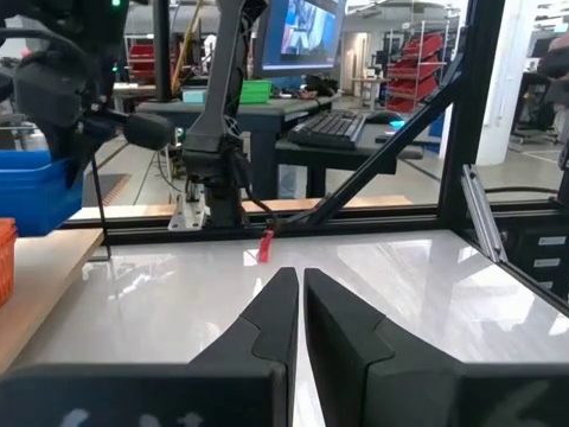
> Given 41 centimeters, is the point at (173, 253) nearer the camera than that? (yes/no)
No
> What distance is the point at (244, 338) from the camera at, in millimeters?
64 millimeters
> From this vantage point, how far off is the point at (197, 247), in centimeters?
54.0 centimeters
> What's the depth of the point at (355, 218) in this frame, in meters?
0.604 meters
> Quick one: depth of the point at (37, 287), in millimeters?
360 millimeters
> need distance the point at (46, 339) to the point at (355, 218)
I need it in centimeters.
43.5 centimeters
